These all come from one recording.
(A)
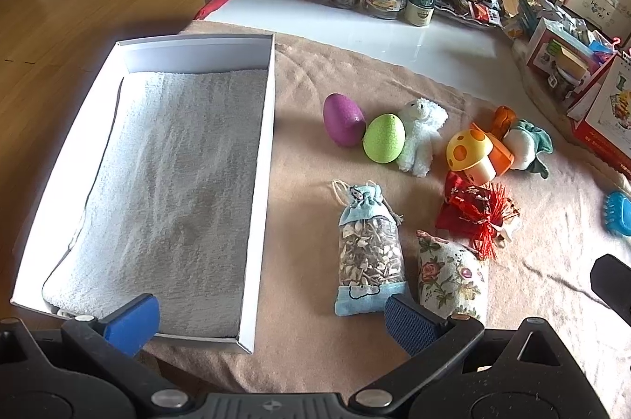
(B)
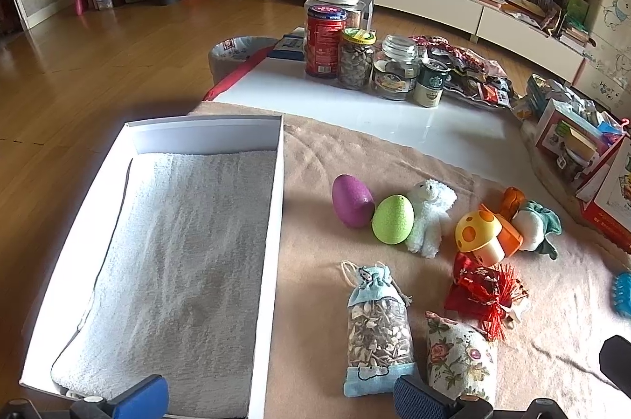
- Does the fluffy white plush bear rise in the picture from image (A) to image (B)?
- No.
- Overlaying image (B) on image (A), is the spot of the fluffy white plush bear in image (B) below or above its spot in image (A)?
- Below.
